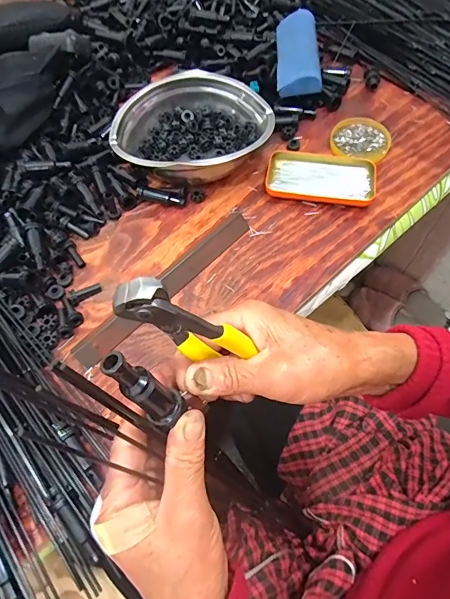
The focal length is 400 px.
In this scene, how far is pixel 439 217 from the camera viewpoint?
3.629 feet

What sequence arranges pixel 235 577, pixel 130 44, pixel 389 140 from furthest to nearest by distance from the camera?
1. pixel 130 44
2. pixel 389 140
3. pixel 235 577

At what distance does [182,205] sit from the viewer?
0.550 metres

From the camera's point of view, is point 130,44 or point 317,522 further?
point 130,44

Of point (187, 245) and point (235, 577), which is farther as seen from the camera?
point (187, 245)

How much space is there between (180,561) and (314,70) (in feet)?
2.009

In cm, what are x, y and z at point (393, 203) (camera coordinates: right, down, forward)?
(22.8, -13.1, 54.5)

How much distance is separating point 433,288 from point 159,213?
41.63 inches

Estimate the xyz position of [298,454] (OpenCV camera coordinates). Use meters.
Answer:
(0.097, 0.203, 0.527)

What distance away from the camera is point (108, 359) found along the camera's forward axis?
0.206m

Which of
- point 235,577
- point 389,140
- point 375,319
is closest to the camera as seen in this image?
point 235,577

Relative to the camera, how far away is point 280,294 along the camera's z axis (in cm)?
48.6

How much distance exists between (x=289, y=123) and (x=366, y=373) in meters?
0.463

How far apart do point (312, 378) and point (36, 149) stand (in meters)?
0.538

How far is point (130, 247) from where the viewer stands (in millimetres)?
528

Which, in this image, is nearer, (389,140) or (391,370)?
(391,370)

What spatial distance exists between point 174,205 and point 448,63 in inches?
19.86

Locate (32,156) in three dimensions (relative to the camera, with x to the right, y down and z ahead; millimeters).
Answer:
(-273, -202, 571)

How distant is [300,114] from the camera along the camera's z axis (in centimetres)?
60.9

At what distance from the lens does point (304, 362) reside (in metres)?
0.242

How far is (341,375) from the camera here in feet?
0.813

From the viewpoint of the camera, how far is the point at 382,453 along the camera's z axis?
48.2cm

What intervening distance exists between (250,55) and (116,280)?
1.434 ft
